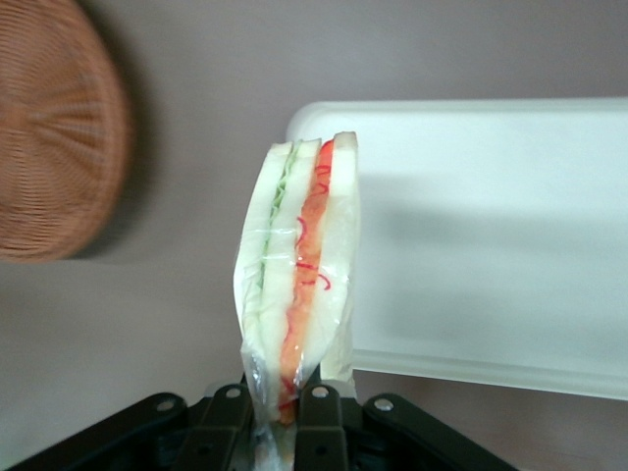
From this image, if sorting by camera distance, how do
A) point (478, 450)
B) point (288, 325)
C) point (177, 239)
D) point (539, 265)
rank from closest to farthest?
1. point (478, 450)
2. point (288, 325)
3. point (539, 265)
4. point (177, 239)

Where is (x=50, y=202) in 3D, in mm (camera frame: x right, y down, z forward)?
(-291, -42, 413)

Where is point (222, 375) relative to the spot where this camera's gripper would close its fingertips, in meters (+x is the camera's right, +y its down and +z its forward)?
(-0.100, 0.108, 0.288)

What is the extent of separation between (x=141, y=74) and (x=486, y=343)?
0.429 m

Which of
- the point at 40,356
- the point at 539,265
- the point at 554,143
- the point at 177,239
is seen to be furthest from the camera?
the point at 40,356

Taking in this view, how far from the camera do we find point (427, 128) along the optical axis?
333 millimetres

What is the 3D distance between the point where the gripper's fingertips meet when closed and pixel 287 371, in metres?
0.043

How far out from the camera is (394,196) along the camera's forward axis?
1.162 ft

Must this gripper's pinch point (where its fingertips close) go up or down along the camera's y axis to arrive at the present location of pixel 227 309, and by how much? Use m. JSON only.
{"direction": "down", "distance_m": 0.025}

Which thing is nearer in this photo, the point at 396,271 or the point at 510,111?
the point at 510,111

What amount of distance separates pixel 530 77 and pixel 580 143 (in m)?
0.069

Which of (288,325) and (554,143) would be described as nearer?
(288,325)

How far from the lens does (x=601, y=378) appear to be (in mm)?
363

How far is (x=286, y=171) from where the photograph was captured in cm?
17.0

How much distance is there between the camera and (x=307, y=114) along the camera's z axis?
0.349 meters

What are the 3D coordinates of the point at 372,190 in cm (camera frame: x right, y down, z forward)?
(5.2, -4.7, 35.7)

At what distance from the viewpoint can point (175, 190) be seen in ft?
1.298

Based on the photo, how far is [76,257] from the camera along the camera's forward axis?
0.445 m

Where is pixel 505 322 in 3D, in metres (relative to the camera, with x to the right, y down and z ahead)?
(0.183, 0.079, 0.366)

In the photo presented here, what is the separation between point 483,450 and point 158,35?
406 mm

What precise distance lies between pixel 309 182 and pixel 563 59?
0.269m

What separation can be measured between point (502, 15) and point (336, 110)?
151 millimetres

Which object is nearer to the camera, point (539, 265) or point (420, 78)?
point (420, 78)

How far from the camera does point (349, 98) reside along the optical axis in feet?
1.113

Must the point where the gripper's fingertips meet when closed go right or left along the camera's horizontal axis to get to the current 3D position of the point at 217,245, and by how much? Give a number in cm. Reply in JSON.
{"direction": "left", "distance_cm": 9.4}

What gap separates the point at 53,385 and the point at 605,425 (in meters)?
0.657

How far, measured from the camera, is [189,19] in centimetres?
34.6
